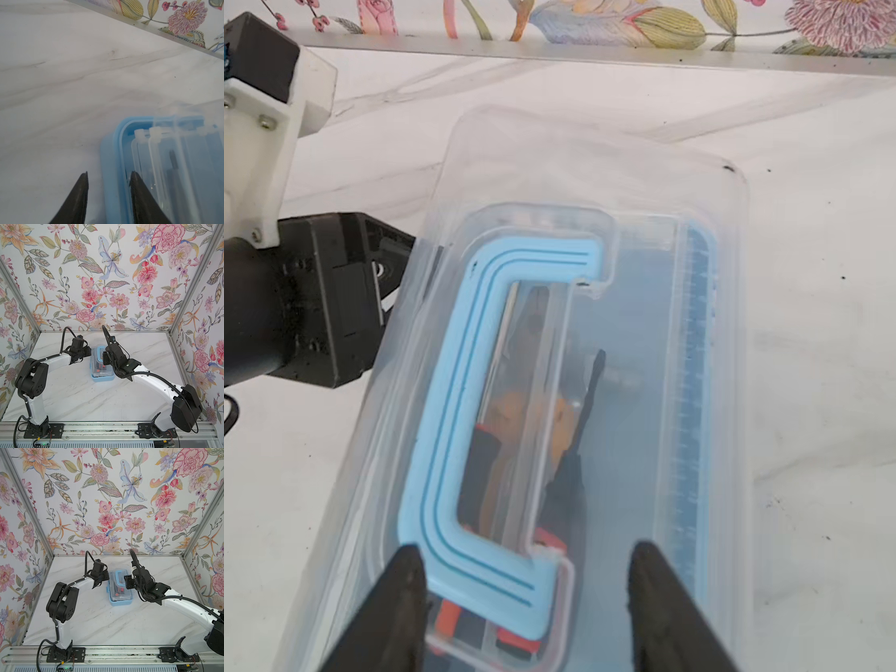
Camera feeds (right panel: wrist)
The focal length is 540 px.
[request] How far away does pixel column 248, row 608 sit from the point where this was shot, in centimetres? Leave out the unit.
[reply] 32
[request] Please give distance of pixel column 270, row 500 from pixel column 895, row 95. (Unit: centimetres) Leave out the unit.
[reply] 52
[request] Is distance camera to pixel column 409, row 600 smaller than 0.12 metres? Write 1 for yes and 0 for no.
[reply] 1
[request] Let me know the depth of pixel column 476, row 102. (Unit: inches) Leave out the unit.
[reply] 19
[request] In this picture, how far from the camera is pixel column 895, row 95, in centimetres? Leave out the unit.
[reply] 41
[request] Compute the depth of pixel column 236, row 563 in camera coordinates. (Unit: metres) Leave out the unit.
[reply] 0.33
